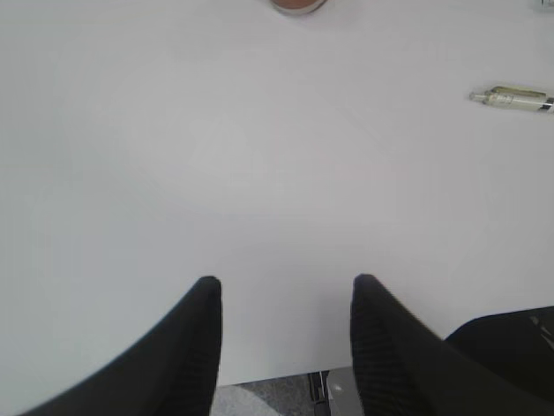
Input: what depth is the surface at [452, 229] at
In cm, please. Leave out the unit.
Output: 35.0
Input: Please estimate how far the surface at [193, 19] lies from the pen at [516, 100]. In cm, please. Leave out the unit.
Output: 26.3
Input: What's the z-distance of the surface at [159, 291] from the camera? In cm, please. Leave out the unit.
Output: 35.3
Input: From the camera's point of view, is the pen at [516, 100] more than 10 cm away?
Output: Yes.
